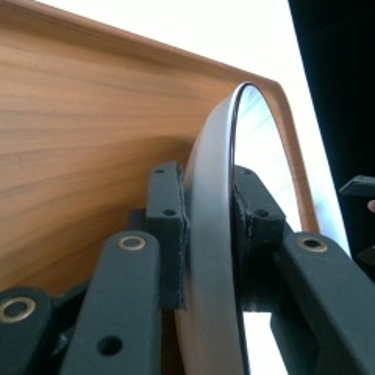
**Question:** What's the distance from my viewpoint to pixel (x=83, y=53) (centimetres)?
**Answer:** 12.2 cm or so.

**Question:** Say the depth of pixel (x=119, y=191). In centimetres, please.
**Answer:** Somewhere near 12.8 cm.

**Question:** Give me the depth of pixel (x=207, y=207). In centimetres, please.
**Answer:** I'd estimate 8.9 cm.

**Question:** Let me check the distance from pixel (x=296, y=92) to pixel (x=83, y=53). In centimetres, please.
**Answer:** Close to 37.8 cm.

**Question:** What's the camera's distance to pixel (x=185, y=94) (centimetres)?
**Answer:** That's 18.4 cm.

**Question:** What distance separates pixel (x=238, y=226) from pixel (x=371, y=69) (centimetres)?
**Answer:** That's roughly 82.8 cm.

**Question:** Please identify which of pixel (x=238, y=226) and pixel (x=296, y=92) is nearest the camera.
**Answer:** Pixel (x=238, y=226) is in front.

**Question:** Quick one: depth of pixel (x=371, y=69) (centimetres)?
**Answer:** Roughly 76.4 cm.

